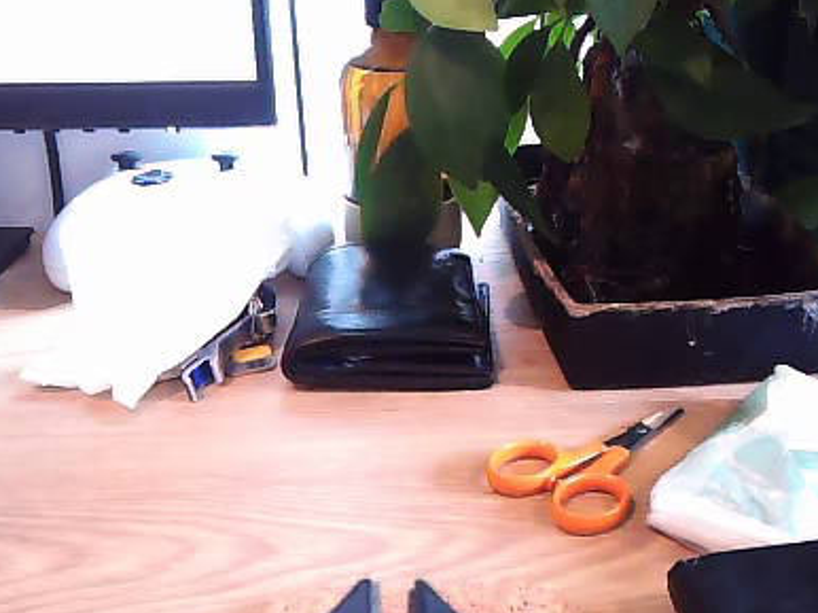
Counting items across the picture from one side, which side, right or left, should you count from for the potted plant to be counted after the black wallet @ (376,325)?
left

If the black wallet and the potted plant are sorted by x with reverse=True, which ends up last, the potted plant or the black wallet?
the black wallet

